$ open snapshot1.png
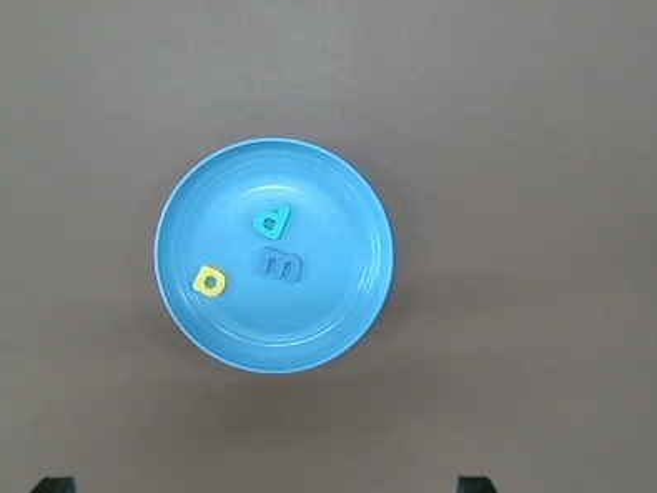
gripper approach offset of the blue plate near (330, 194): 38.8 cm
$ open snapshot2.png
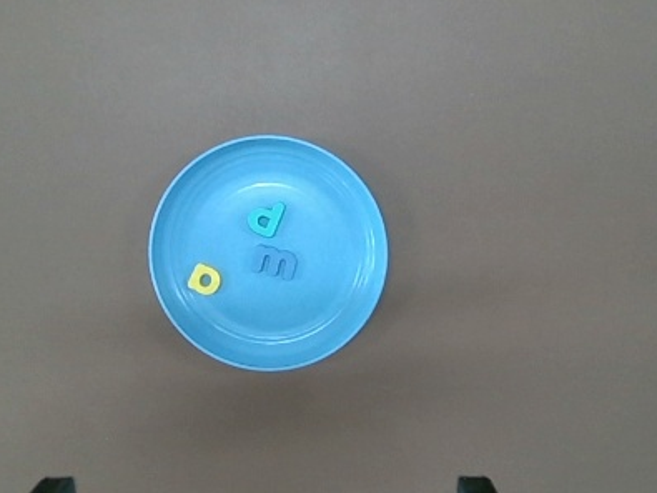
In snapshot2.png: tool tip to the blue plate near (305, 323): 39.6 cm
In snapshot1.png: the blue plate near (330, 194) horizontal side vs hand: right
